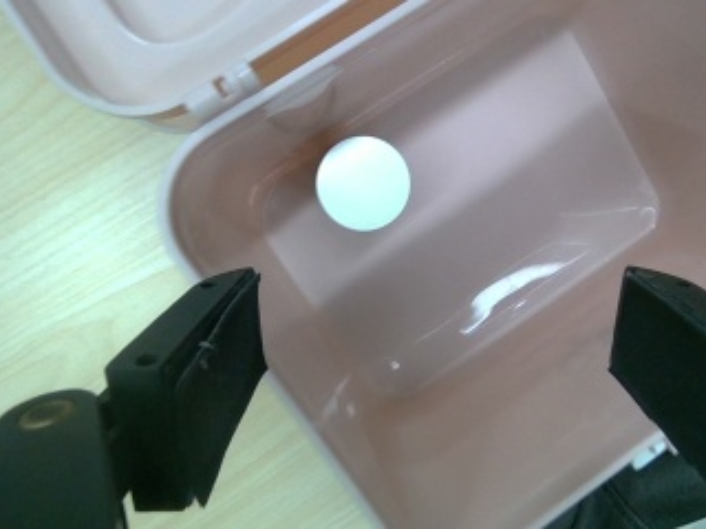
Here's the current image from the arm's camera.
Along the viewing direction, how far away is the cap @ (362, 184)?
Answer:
About 20.3 centimetres.
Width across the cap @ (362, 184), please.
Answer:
About 4.0 centimetres.
